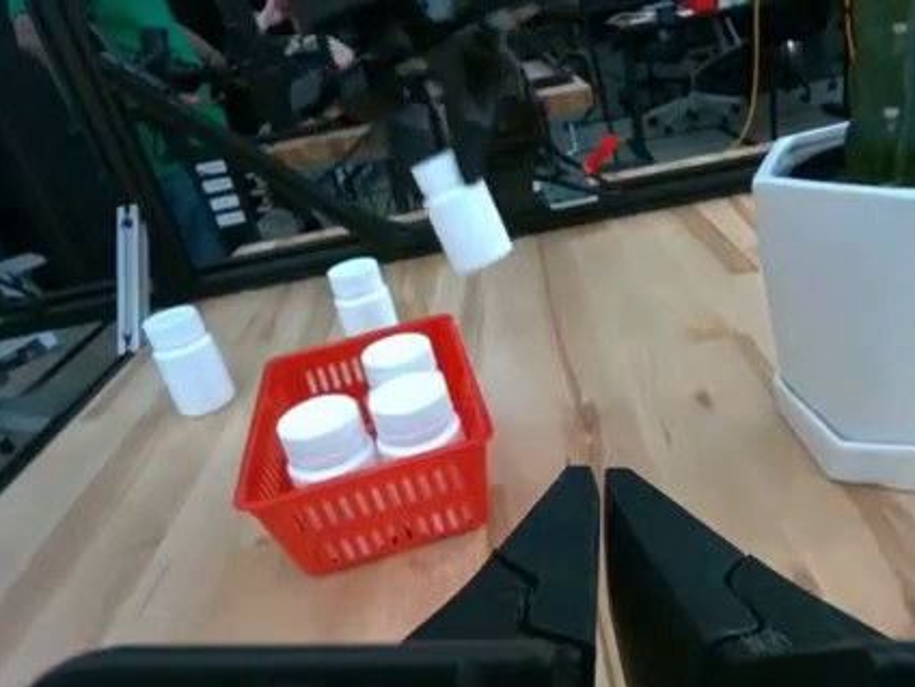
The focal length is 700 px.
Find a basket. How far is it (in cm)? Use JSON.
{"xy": [404, 504], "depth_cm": 31.8}
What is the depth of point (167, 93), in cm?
66.1
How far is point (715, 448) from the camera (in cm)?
36.2
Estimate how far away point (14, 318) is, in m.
0.735
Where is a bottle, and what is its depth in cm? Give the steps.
Location: (188, 357)
Endpoints: (164, 309), (212, 411)
Size in the image = √((212 - 164)² + (411 - 309)²) = 113 px
Real size ≈ 7.8 cm
Distance from the camera = focal length · real size / size in the image = 700 · 7.8 / 113 = 48.3 cm
